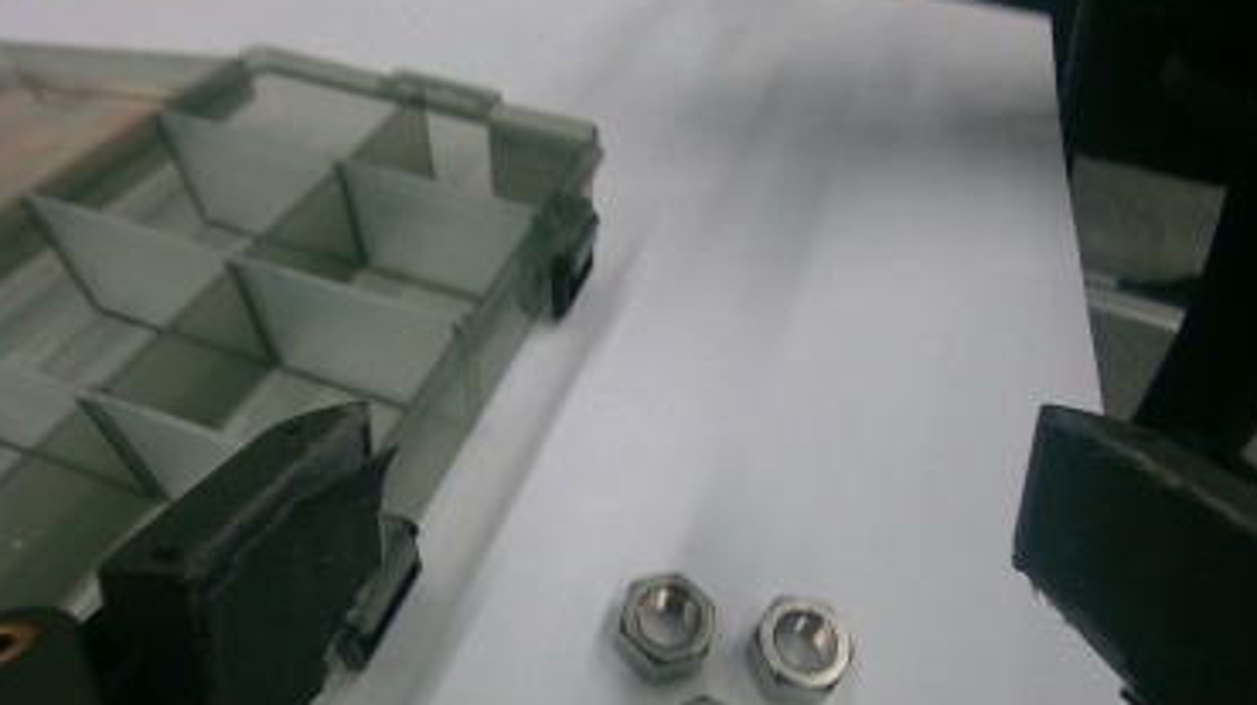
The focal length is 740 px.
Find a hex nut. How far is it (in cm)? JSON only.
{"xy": [665, 621], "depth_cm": 17.5}
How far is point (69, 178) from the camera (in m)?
0.205
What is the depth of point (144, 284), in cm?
20.8
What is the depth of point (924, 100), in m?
0.358
